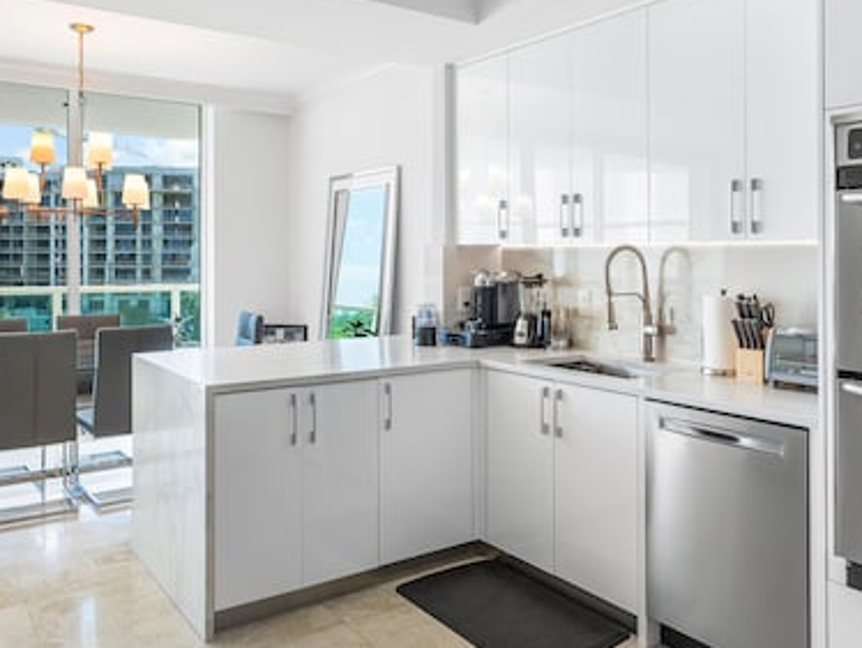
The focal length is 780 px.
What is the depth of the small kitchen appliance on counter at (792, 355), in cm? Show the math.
Edge pixels: (791, 327), (791, 388)
True size ≈ 21.1 cm
Size in pixels = 388 − 327 = 61 px
Depth = focal length × true size ÷ size in pixels = 780 × 21.1 ÷ 61 = 269.8 cm
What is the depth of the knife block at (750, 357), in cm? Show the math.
Edge pixels: (766, 330), (761, 384)
True size ≈ 20.1 cm
Size in pixels = √((766 − 761)² + (384 − 330)²) = 54 px
Depth = focal length × true size ÷ size in pixels = 780 × 20.1 ÷ 54 = 290.3 cm
